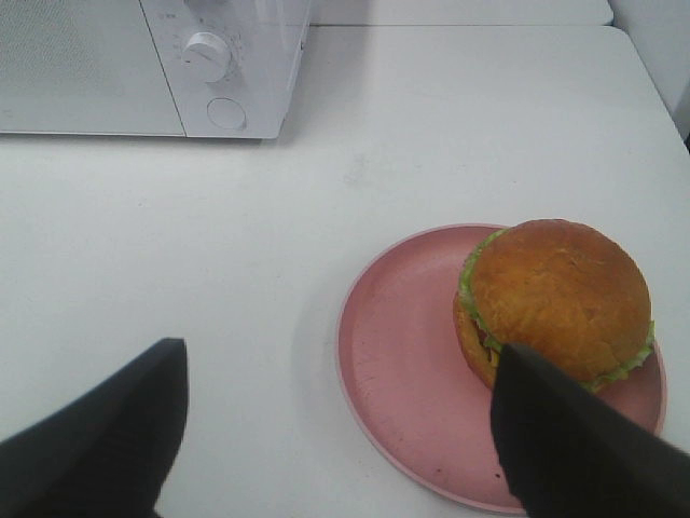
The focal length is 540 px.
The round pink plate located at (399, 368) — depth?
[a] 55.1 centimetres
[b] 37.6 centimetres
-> [b]
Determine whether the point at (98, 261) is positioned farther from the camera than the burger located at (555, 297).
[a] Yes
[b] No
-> [a]
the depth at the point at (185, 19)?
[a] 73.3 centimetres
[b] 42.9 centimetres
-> [b]
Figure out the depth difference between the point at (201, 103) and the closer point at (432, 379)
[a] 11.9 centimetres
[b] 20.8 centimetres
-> [a]
